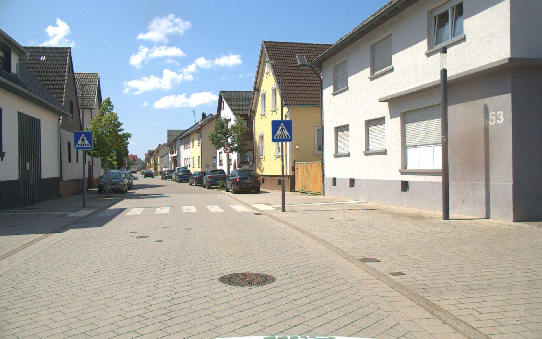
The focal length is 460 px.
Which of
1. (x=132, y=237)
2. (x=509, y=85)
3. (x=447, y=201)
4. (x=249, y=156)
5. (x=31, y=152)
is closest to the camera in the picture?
(x=132, y=237)

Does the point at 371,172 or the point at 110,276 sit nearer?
the point at 110,276

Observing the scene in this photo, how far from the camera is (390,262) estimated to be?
7.26 meters

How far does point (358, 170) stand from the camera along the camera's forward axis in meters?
20.0

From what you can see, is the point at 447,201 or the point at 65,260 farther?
the point at 447,201

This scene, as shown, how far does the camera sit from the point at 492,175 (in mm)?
12012

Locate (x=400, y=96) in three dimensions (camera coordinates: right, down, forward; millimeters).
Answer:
(4368, -2330, 15959)

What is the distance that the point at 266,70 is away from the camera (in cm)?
3256

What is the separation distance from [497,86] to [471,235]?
4291 millimetres

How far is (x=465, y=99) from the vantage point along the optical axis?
13.0 metres

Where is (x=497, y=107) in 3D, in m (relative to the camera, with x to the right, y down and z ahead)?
(5.74, -1.46, 11.81)

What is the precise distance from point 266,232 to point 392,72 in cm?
890

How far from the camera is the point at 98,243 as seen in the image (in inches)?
385

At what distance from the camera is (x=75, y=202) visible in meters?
23.9

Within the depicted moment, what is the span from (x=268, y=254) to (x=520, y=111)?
7.55 m

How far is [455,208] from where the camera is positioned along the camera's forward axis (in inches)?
528

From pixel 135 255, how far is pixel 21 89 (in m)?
12.6

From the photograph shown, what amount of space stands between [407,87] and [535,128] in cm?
523

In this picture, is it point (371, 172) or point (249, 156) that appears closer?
point (371, 172)

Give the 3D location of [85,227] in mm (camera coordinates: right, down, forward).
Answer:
(-5441, 1644, 13028)

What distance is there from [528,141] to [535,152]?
33 centimetres

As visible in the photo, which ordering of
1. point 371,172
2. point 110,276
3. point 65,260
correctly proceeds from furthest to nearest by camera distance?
1. point 371,172
2. point 65,260
3. point 110,276

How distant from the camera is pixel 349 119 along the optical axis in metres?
20.8
